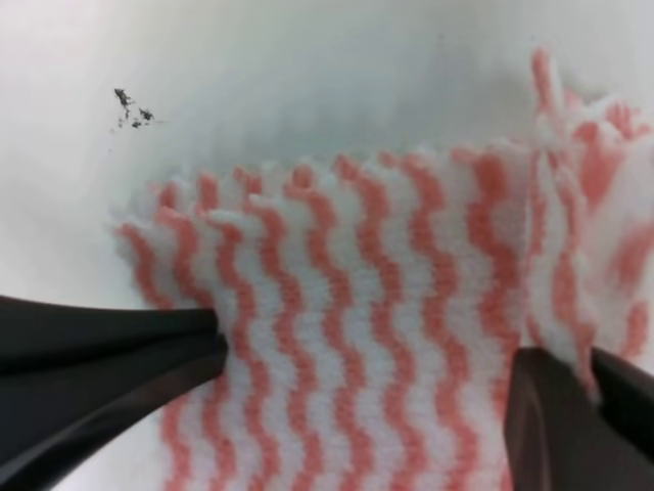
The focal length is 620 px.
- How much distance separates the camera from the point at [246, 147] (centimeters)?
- 17.9 centimeters
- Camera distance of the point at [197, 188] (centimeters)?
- 17.3 centimeters
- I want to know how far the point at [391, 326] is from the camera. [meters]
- 0.147 meters
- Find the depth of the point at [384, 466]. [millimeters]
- 149 millimeters
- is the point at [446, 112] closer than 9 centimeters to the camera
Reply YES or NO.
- NO
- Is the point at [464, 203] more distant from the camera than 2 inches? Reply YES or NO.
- YES
